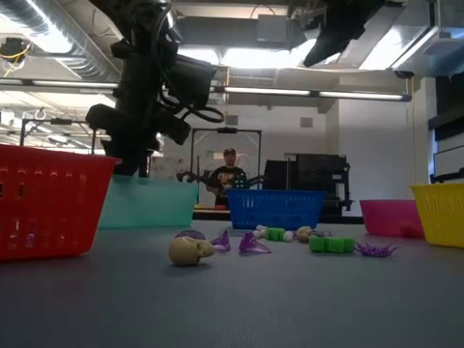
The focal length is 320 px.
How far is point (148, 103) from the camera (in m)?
0.46
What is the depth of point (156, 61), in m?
0.47
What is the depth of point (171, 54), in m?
0.48
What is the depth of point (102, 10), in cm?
48.1
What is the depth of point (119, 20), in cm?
46.8
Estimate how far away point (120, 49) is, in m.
0.46
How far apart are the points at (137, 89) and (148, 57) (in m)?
0.05
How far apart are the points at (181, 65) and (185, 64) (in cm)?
0.8
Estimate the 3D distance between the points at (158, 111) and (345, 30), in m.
0.30
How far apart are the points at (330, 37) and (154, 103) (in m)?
0.28
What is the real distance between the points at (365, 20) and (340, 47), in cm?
9.0
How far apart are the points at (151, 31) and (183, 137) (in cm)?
15.8
